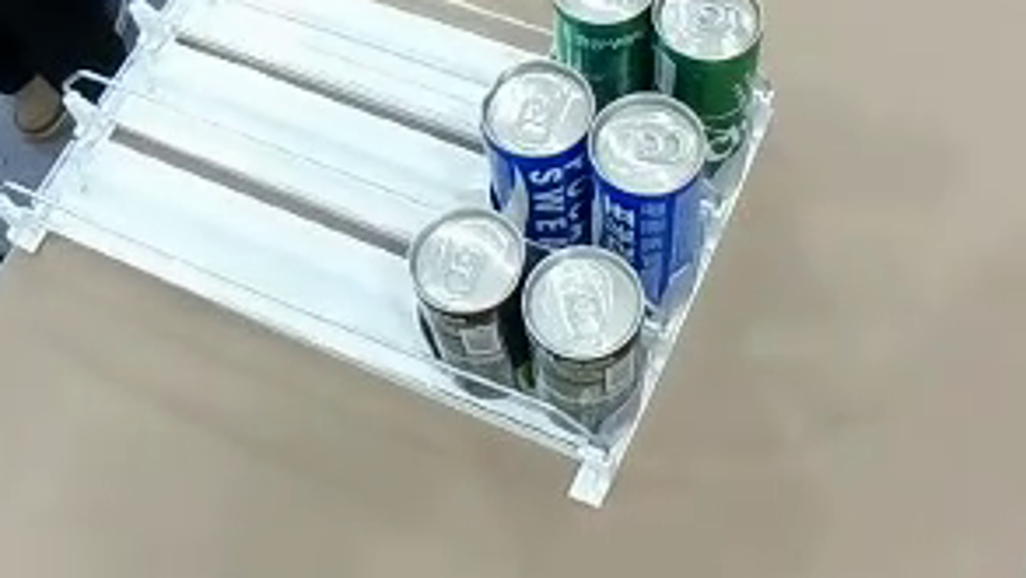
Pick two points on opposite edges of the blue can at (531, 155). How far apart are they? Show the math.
Real size ~ 4.3 cm
Endpoints: (488, 155), (586, 155)
Size in the image = 586 - 488 = 98 px
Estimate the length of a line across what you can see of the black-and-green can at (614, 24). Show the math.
Real size ~ 4.5 cm
Endpoints: (555, 24), (649, 24)
Size in the image = 649 - 555 = 94 px
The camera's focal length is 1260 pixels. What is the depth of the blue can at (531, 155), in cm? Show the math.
Depth = focal length * real size / size in the image = 1260 * 4.3 / 98 = 55.3 cm
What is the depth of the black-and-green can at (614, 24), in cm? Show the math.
Depth = focal length * real size / size in the image = 1260 * 4.5 / 94 = 60.3 cm
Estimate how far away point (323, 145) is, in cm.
72.2
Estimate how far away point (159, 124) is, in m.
0.744
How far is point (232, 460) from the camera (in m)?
0.650
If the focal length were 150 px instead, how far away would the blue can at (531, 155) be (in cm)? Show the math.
Depth = focal length * real size / size in the image = 150 * 4.3 / 98 = 6.6 cm
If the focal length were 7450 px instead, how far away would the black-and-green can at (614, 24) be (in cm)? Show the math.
Depth = focal length * real size / size in the image = 7450 * 4.5 / 94 = 356.6 cm
